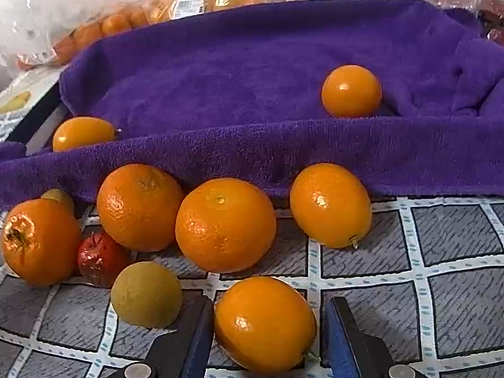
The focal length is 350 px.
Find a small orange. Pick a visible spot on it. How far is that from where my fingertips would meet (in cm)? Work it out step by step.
Where the fingertips would meet: at (271, 314), depth ≈ 12.9 cm
Small orange: at (265, 323), depth ≈ 9.9 cm
Ahead = object depth - fingertip depth = 9.9 - 12.9 = -3.0 cm
Right of the fingertips ≈ -0.2 cm
Down from the fingertips ≈ -0.6 cm
Distance = √(ahead² + right² + down²) = √((-3.0)² + (-0.2)² + (-0.6)²) = 3.1 cm
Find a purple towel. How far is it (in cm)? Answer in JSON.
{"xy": [261, 78], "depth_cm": 24.3}
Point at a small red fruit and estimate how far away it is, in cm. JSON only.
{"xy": [98, 259], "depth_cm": 14.0}
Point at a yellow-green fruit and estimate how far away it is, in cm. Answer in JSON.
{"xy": [147, 293], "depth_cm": 12.2}
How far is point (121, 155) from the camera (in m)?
0.157
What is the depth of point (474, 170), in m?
0.140
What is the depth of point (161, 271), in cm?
12.9
